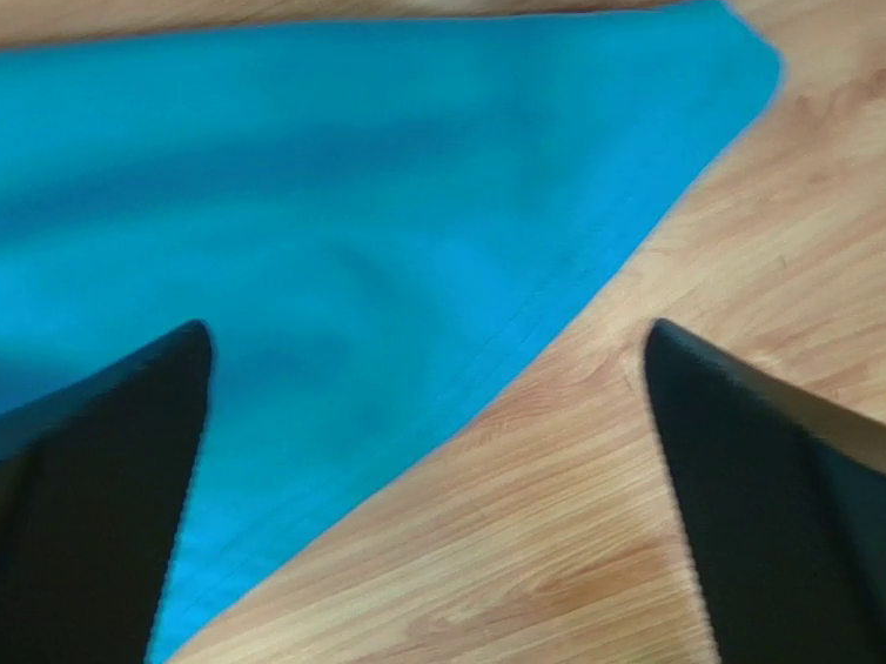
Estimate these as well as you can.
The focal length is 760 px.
Operator: Is the teal fabric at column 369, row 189 less than 4 centimetres away from the gripper tips or not?
Robot: no
